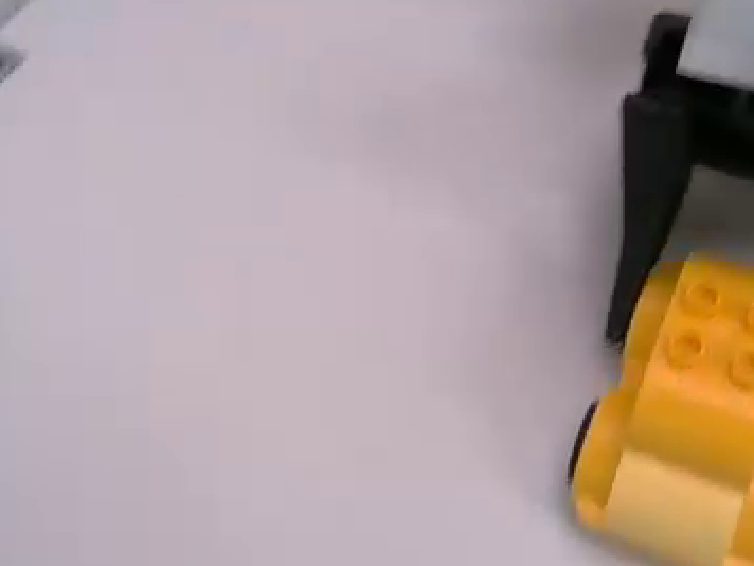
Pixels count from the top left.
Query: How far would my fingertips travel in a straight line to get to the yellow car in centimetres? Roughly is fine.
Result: 15 centimetres
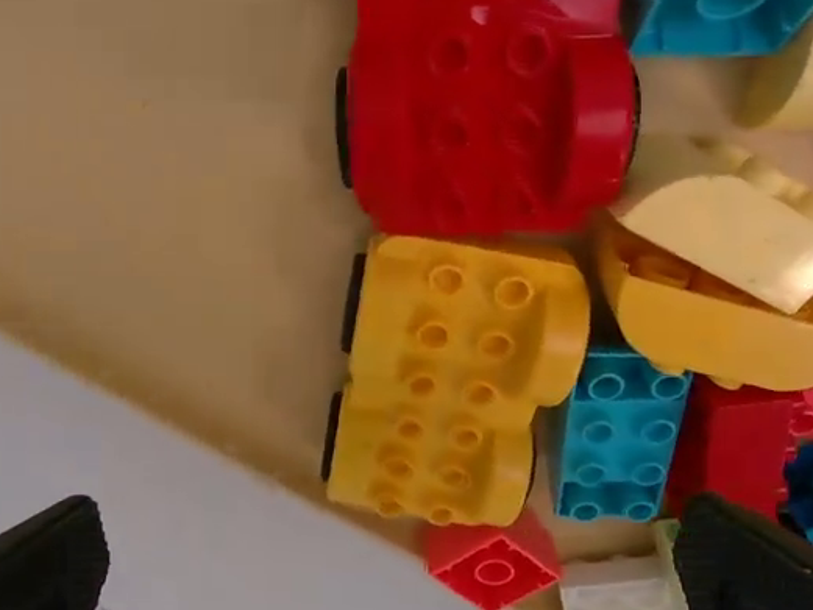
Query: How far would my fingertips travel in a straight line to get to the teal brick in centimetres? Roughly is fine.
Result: 10 centimetres
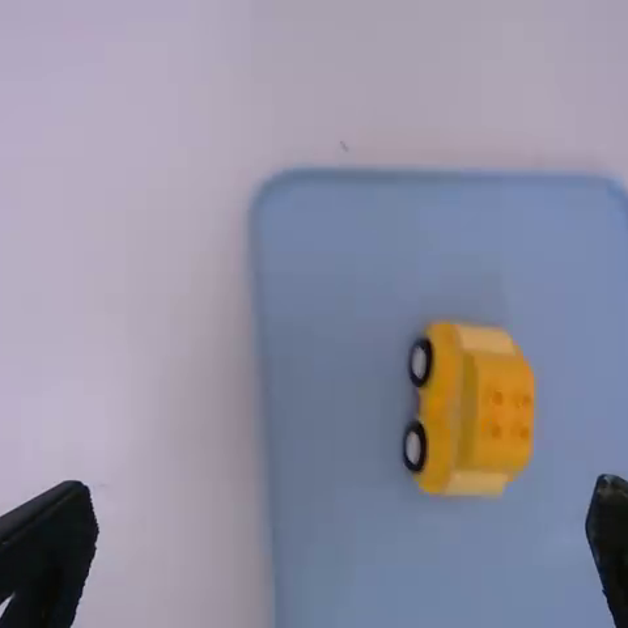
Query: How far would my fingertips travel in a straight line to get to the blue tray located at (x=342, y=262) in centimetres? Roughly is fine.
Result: 22 centimetres
